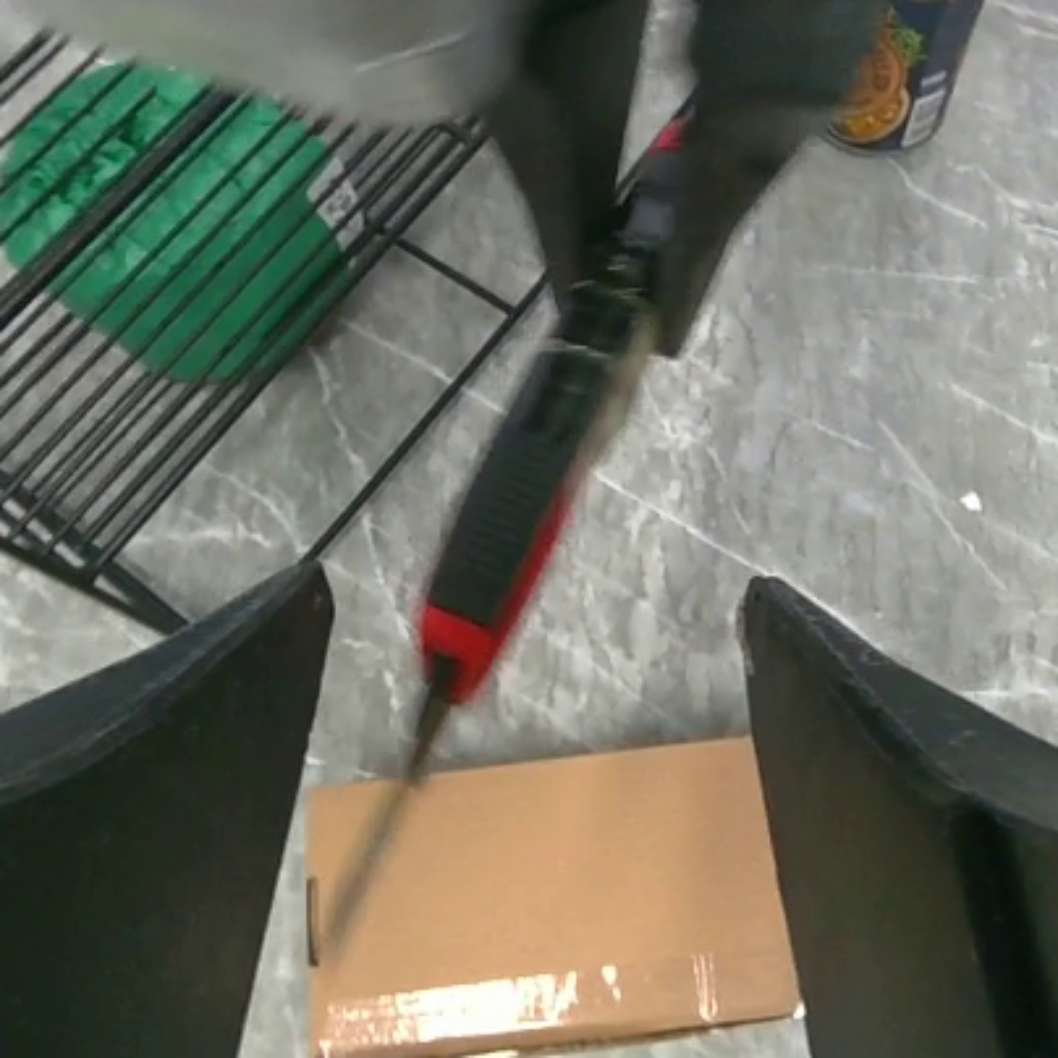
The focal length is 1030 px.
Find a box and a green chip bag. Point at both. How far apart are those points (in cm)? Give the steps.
Box: pixel (556, 902), depth: about 36.4 cm
Green chip bag: pixel (213, 273), depth: about 39.5 cm
Offset in the image plane: about 26.5 cm
Depth offset = 39.5 - 36.4 = 3.1 cm
Straight-line distance = sqrt(offset in the image plane^2 + depth offset^2) = sqrt(26.5^2 + 3.1^2) = 26.7 cm
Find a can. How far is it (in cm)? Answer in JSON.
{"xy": [899, 98], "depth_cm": 49.1}
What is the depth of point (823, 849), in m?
0.104
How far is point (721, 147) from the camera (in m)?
0.148
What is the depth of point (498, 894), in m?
0.366
